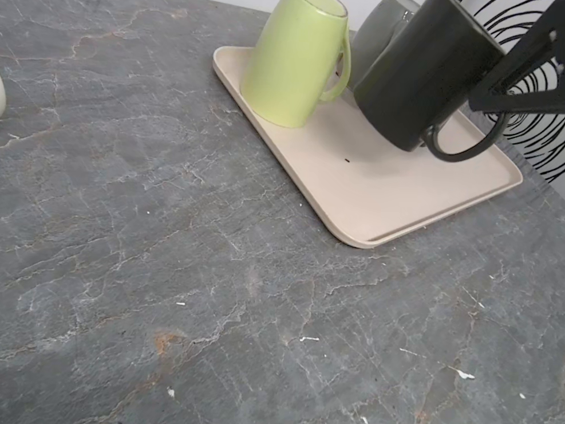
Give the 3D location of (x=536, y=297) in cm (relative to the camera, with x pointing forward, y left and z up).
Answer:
(41.7, -26.1, -8.4)

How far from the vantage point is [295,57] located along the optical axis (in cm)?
37.0

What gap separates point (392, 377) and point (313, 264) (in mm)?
96

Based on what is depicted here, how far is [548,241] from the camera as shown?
50.5cm

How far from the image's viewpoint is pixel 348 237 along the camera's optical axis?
33.1cm

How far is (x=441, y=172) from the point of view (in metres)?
0.50

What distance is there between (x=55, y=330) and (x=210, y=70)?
1.021 feet

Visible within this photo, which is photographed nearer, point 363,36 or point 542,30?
point 542,30

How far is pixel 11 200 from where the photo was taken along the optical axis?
0.764 feet

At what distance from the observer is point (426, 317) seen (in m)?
0.33

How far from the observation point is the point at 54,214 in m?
0.24

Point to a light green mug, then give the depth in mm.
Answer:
[292,56], 370 mm

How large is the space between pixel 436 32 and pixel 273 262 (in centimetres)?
21.0

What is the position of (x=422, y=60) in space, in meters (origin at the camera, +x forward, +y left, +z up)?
(0.331, -0.111, 0.113)

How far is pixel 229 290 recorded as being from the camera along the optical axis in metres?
0.26

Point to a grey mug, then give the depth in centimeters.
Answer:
(382, 23), 49.1 centimeters

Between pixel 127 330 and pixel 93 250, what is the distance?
57 millimetres

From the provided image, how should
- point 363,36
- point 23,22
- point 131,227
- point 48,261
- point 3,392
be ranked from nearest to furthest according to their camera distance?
point 3,392 → point 48,261 → point 131,227 → point 23,22 → point 363,36

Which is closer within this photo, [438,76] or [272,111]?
[438,76]
